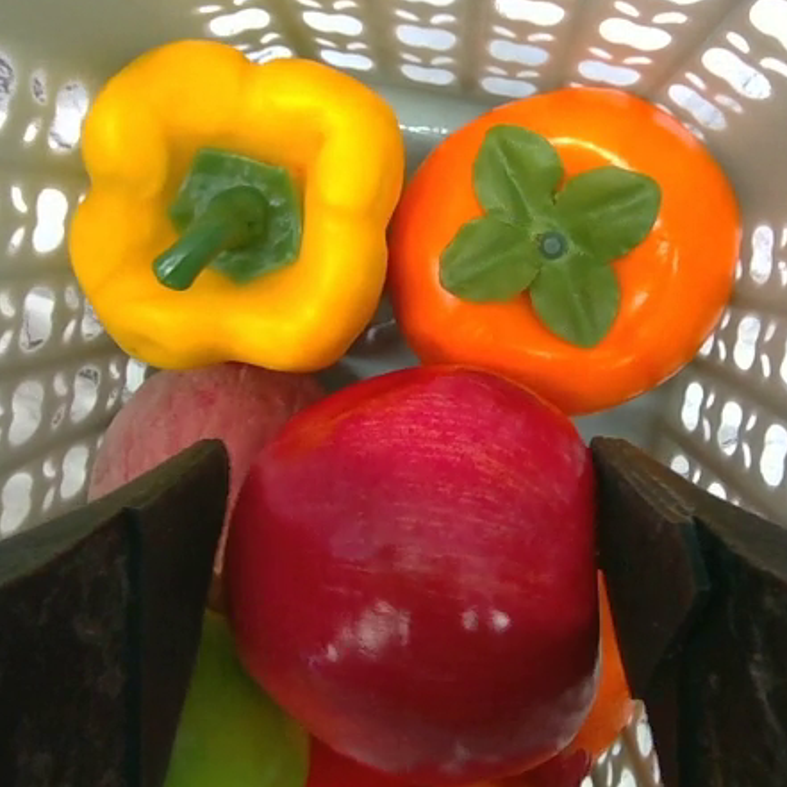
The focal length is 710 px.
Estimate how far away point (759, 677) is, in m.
0.073
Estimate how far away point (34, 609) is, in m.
0.076
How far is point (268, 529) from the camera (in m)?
0.117
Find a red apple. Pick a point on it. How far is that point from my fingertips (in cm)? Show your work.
Where the fingertips would meet: pixel (406, 452), depth ≈ 14.9 cm
Red apple: pixel (400, 621), depth ≈ 10.6 cm
Ahead = object depth - fingertip depth = 10.6 - 14.9 = -4.3 cm
Right of the fingertips ≈ 0.1 cm
Down from the fingertips ≈ 2.0 cm
Distance = √(ahead² + right² + down²) = √((-4.3)² + 0.1² + 2.0²) = 4.7 cm
